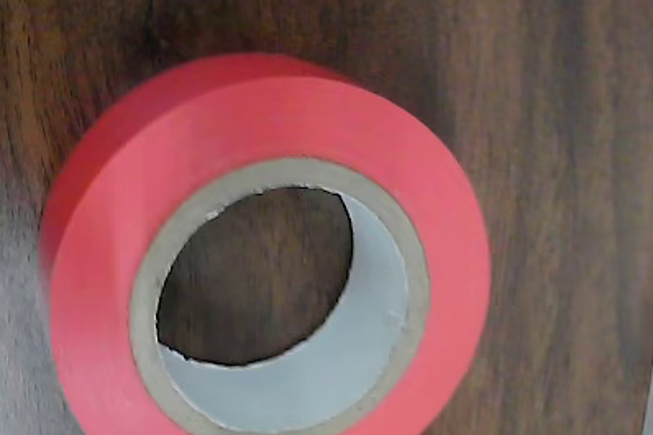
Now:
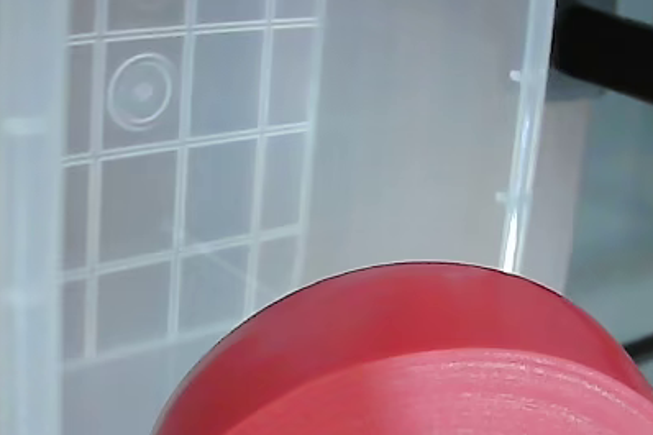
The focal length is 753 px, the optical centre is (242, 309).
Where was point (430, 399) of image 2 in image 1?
moved
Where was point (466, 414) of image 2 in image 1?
moved
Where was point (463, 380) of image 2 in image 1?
moved
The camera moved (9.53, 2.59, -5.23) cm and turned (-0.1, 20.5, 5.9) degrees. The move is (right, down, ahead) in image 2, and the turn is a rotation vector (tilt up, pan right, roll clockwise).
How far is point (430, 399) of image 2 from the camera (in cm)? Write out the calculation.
Same point in image 1: it moved, so can't triangulate
Depth ≈ 7.9 cm
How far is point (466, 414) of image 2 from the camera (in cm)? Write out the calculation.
Same point in image 1: it moved, so can't triangulate
Depth ≈ 8.0 cm
